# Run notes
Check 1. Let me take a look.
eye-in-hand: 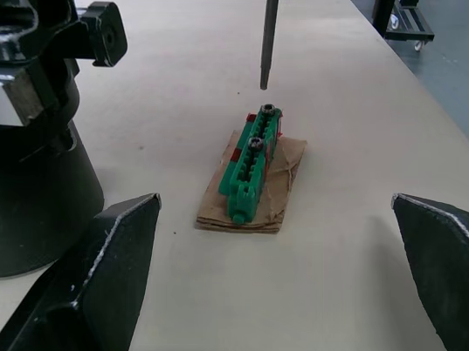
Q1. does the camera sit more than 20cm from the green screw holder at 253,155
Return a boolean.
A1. False

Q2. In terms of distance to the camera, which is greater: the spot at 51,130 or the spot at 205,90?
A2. The farther one is the spot at 205,90.

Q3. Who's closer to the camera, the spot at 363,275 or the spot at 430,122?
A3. The spot at 363,275 is closer.

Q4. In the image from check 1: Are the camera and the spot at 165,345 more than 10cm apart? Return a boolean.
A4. False

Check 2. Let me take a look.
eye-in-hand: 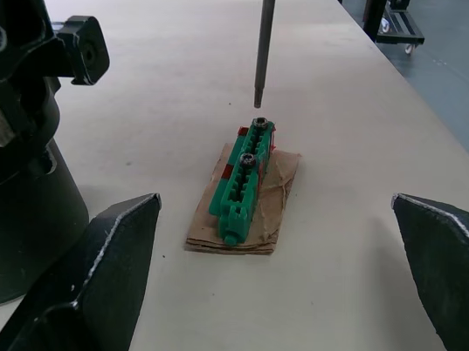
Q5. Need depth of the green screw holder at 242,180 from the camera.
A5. Around 11.1cm.

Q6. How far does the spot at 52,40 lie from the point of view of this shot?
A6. 7.1cm or so.

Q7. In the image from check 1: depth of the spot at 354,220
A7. Approximately 11.2cm.

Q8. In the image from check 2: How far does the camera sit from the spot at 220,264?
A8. Estimated at 10.3cm.

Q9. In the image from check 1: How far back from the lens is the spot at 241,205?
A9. About 10.5cm from the camera.

